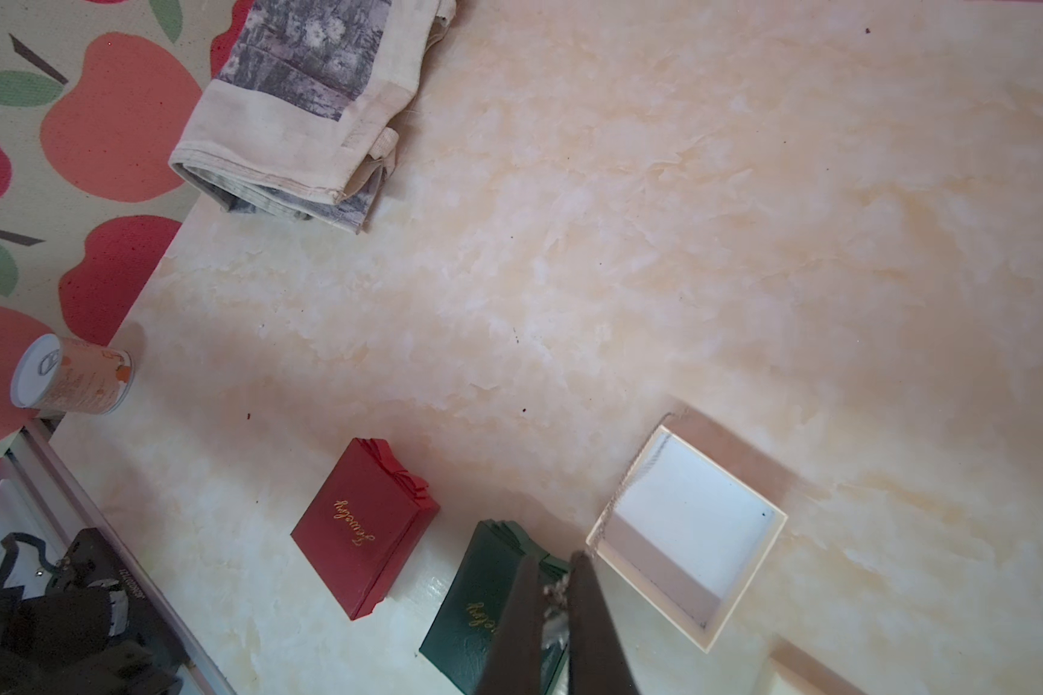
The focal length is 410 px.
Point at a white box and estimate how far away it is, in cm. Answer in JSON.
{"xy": [687, 531], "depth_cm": 26.5}
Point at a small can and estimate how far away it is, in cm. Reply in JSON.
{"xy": [72, 375], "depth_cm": 42.8}
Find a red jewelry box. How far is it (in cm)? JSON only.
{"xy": [357, 533], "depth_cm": 29.5}
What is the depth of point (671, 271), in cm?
31.6
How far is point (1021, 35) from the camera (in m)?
0.287
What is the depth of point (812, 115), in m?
0.316
